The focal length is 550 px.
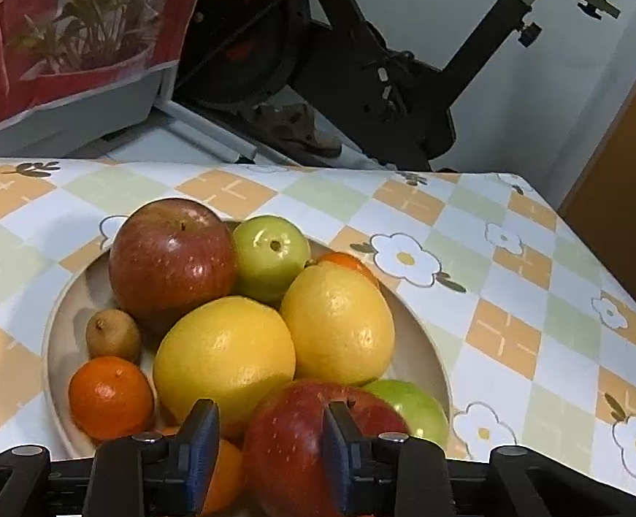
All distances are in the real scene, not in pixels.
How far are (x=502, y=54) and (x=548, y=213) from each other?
87.7 cm

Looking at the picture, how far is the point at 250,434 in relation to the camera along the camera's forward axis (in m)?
0.185

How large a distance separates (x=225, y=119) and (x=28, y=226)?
1120 millimetres

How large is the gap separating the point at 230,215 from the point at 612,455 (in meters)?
0.306

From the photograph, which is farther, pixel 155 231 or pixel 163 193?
pixel 163 193

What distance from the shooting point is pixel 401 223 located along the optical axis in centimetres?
42.7

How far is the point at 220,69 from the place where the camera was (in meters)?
1.284

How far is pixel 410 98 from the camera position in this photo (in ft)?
3.719

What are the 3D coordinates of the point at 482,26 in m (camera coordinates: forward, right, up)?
(0.994, 0.336, 0.464)

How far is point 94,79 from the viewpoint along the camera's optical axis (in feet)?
3.260

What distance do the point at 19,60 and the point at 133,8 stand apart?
280mm

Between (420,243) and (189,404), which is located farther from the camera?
(420,243)

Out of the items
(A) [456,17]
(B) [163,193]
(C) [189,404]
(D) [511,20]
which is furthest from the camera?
(A) [456,17]

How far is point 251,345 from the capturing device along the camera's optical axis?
0.215 metres

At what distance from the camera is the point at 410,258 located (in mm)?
393

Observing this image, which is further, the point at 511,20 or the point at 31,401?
the point at 511,20

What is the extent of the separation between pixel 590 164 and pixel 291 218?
1.956 feet

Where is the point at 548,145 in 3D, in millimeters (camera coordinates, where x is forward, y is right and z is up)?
(1312, 600, 295)

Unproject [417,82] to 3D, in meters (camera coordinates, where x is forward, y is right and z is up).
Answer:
(1.120, 0.217, 0.376)

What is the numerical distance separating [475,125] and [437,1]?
13.29 inches

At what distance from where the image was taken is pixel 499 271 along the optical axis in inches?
16.59

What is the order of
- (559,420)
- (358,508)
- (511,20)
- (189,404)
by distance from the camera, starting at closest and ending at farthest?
1. (358,508)
2. (189,404)
3. (559,420)
4. (511,20)

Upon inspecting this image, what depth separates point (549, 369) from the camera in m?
0.352
